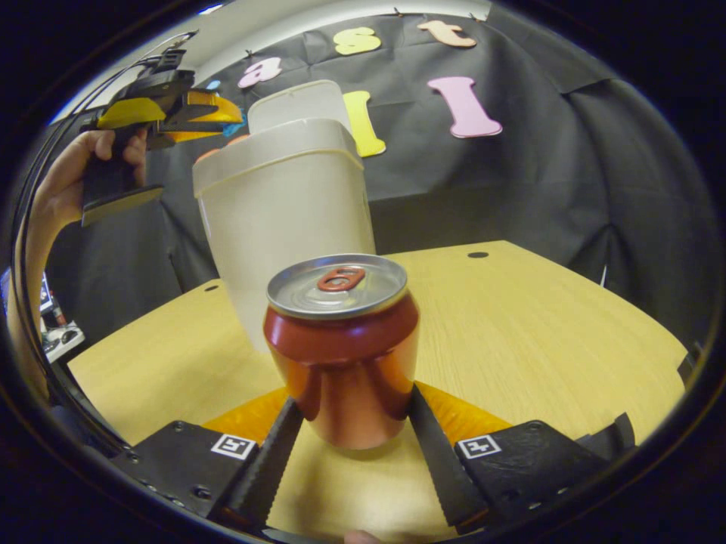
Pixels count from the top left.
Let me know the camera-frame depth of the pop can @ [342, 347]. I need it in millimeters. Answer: approx. 75 mm
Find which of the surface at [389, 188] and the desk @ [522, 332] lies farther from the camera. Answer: the surface at [389, 188]
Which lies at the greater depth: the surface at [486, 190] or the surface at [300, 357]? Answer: the surface at [486, 190]
